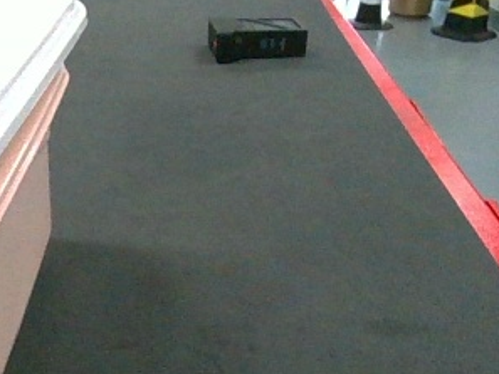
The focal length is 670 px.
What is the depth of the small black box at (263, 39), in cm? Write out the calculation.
True span ≈ 14.7 cm
Edge pixels: (209, 41), (306, 39)
Span in pixels = √((306 - 209)² + (41 - 39)²) = 97 px
Distance = focal length × true span / span in pixels = 670 × 14.7 / 97 = 101.5 cm
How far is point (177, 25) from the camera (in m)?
1.16
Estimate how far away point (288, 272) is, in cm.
51.8
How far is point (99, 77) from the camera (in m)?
0.92
